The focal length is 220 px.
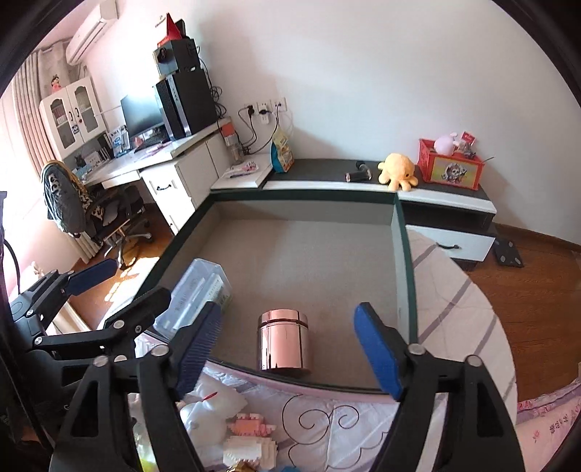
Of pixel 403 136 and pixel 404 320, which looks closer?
pixel 404 320

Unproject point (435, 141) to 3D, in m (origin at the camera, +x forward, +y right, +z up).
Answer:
(0.839, 0.749, 0.535)

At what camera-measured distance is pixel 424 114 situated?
83.9 cm

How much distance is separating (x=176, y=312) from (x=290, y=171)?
3.569 feet

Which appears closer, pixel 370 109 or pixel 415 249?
pixel 415 249

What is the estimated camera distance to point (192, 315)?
18.4 centimetres

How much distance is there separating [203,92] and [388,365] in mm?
1373

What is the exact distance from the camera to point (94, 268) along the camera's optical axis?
13.8cm

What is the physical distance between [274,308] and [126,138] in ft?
6.974

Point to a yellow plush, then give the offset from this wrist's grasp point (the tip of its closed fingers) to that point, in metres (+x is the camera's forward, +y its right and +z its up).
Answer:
(398,174), offset (0.741, 0.498, 0.366)

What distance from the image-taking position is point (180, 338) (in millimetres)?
78

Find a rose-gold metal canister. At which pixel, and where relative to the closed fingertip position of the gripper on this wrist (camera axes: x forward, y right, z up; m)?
(284, 340), offset (0.035, -0.002, -0.035)

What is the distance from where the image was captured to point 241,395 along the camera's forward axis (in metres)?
0.157

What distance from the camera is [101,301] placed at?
1280 millimetres

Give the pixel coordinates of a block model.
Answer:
(251, 441)

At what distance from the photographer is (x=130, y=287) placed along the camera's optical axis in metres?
1.330

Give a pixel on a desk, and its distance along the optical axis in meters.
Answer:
[160,160], 0.876 meters

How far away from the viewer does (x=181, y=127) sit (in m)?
0.958

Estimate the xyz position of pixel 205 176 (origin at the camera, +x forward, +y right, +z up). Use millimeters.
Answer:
(1094, -427, 386)

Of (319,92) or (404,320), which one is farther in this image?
(319,92)

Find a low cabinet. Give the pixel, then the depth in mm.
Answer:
(447, 196), 808 mm

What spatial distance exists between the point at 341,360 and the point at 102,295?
1931 mm
